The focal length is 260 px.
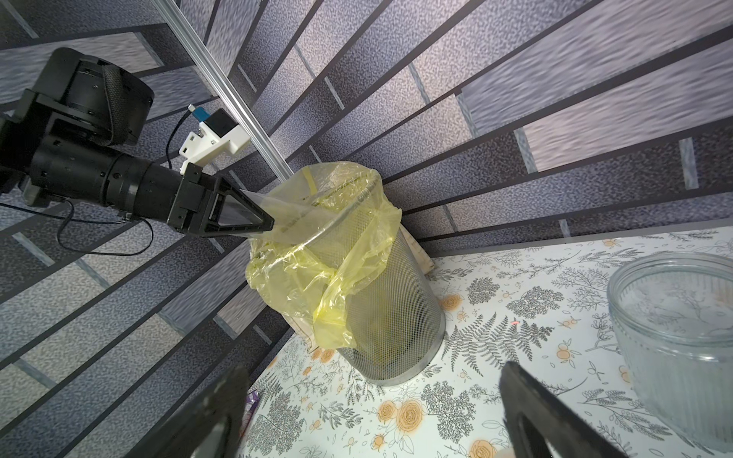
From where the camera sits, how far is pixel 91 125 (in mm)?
247

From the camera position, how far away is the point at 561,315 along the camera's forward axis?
0.351 meters

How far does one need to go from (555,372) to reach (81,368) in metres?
0.799

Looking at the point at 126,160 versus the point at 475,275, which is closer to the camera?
the point at 126,160

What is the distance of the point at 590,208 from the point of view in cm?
43.5

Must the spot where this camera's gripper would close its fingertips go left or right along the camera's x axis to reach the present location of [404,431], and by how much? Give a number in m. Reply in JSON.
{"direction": "right", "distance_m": 0.046}

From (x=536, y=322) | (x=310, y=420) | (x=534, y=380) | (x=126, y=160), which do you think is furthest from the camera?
(x=310, y=420)

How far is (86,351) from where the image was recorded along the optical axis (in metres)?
0.496

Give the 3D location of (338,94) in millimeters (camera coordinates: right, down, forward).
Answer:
(-69, -284, 571)

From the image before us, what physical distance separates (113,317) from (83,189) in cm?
42.1

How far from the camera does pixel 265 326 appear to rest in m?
0.734

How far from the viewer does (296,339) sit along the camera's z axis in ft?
2.309

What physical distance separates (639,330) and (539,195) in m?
0.337

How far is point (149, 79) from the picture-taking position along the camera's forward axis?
62.3cm

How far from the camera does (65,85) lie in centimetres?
23.5

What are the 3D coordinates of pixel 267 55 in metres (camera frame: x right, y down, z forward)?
(-0.244, -0.390, 0.609)

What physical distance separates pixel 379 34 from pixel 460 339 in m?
0.509

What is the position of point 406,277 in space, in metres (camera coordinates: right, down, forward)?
(0.054, 0.065, 0.384)

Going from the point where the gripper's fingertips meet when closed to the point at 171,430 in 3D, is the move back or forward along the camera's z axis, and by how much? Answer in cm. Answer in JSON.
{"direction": "back", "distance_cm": 2.9}

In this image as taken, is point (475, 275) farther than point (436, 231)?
No

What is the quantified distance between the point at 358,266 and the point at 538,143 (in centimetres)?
36.3

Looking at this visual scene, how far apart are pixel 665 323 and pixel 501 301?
25.2 cm

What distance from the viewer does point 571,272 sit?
393 millimetres

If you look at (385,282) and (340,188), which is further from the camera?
(340,188)

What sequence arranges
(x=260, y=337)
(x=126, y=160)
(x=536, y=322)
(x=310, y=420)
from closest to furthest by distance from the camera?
(x=126, y=160) < (x=536, y=322) < (x=310, y=420) < (x=260, y=337)

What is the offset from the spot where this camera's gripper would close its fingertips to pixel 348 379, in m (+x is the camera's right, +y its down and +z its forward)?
(-0.041, 0.211, 0.389)

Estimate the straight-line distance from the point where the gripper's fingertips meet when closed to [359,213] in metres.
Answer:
0.234
